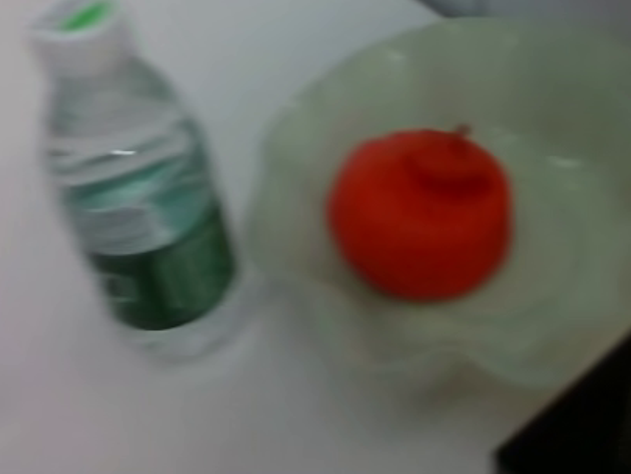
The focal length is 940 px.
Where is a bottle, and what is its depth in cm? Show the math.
Position in the image: (133, 192)
Opposite edges: (59, 206), (204, 141)
Size in the image = √((204 − 59)² + (206 − 141)²) = 159 px
True size ≈ 5.8 cm
Distance = focal length × true size / size in the image = 940 × 5.8 / 159 = 34.3 cm
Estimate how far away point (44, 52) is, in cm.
32.0
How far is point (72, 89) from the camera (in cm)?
33.0
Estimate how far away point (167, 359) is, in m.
0.43
